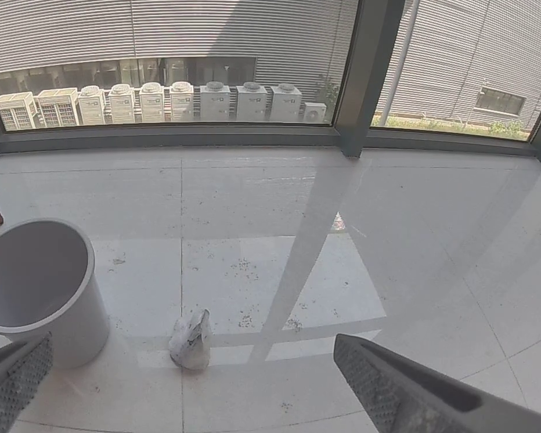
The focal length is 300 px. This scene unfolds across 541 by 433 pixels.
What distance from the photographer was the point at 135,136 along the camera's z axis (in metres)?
1.011

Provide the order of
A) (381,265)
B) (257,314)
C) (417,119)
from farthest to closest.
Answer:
(417,119) → (381,265) → (257,314)

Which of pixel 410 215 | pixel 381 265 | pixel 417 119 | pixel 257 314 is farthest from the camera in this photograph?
pixel 417 119

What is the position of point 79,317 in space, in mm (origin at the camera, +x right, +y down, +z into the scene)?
(-293, 168, 405)

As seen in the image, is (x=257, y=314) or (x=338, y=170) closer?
(x=257, y=314)

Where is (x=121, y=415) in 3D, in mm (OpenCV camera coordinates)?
(-255, 378, 460)

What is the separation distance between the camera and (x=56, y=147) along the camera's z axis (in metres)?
0.948

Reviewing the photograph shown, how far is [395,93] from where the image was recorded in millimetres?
1227

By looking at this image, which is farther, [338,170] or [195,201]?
[338,170]

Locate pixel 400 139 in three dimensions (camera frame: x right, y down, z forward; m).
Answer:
(0.576, -0.322, 1.294)

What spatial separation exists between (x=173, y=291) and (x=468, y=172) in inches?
52.91

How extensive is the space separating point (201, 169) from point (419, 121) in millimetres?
1040

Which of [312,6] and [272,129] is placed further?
[272,129]

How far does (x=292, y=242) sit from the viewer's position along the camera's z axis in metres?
0.841

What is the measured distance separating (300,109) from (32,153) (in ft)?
3.602

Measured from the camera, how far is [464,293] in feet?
2.639

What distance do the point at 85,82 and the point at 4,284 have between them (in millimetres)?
813

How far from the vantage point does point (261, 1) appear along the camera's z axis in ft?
2.896

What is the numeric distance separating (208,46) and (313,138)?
0.533 m

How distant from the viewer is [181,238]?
30.74 inches

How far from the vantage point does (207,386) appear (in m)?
0.542

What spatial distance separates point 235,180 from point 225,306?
455 mm

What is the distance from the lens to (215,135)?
1.093m
